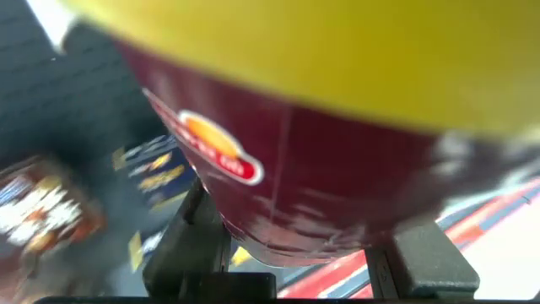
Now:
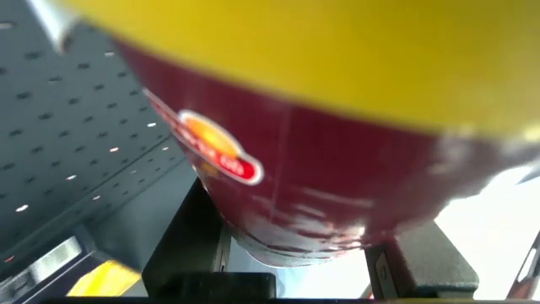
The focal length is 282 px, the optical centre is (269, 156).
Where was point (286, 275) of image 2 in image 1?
hidden
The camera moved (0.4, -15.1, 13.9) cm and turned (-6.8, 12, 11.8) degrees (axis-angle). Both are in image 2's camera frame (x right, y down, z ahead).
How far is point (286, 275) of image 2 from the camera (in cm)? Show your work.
Same point in image 1: hidden, so can't triangulate
Depth by eye ≈ 32.1 cm
